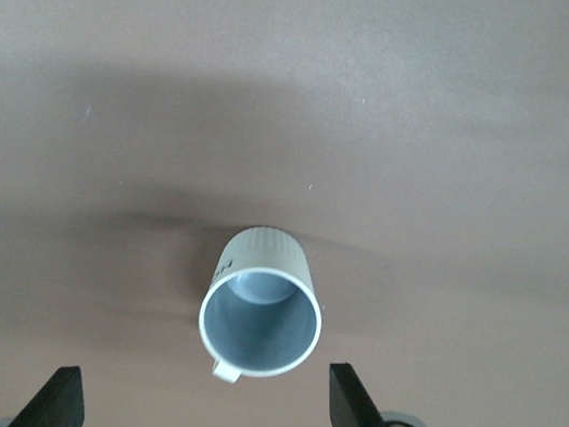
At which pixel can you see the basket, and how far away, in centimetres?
I'd need a view that shows the basket, and this one doesn't.
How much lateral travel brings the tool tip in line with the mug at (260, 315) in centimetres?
3 cm to the right
